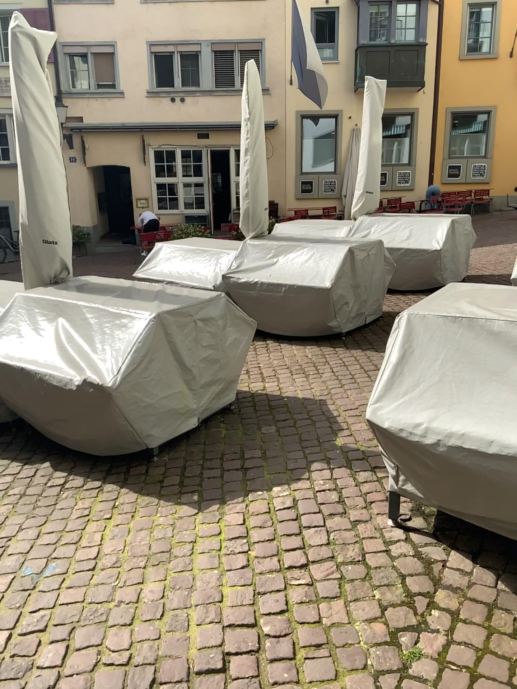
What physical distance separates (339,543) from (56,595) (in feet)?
3.79

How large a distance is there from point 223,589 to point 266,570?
0.19 m

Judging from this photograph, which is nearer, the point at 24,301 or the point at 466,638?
the point at 466,638

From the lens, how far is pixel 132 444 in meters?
3.30

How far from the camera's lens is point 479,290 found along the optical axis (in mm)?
2480

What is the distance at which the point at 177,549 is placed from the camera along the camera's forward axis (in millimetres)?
2484

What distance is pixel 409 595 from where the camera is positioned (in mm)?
2088

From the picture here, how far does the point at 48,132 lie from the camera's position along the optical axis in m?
3.70

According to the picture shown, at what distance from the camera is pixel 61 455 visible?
3.67 meters

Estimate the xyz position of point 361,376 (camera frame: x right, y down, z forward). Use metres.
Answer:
(0.79, 0.31, 4.41)

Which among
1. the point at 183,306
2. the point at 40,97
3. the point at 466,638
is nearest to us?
the point at 466,638

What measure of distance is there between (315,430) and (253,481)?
0.68 meters

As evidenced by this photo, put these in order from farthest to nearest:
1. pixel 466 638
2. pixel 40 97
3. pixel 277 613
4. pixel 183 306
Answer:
pixel 40 97
pixel 183 306
pixel 277 613
pixel 466 638

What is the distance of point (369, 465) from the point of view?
9.99ft

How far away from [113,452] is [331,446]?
1265 millimetres

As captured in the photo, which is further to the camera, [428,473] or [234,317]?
[234,317]

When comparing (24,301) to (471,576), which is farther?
(24,301)

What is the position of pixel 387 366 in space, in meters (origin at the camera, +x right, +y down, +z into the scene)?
(0.50, 0.11, 2.20)

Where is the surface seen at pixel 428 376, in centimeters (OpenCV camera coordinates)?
(64, 15, 215)

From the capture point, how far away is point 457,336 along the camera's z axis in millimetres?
2211

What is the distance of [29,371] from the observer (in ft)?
10.9

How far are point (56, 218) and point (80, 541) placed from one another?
2.15 metres

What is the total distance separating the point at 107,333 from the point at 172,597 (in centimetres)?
161
